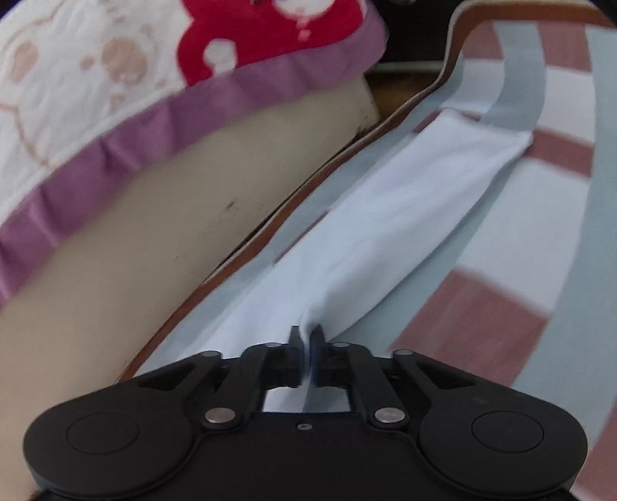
Can you tell how far the spot at pixel column 493, row 321 is from the camera? (Unit: millimeters)
146 mm
Can you tell how far the spot at pixel column 321, row 480 is from the camera? (Unit: millimeters)
39 mm
Can you tell how far the spot at pixel column 450, row 440 is from the camera? (Unit: millimeters)
45 mm
Can you tell how far the spot at pixel column 394, row 290 is from the camera? (Unit: millimeters)
189 mm
Can you tell how far the spot at pixel column 395, row 316 is from the camera? (Unit: millimeters)
183 mm
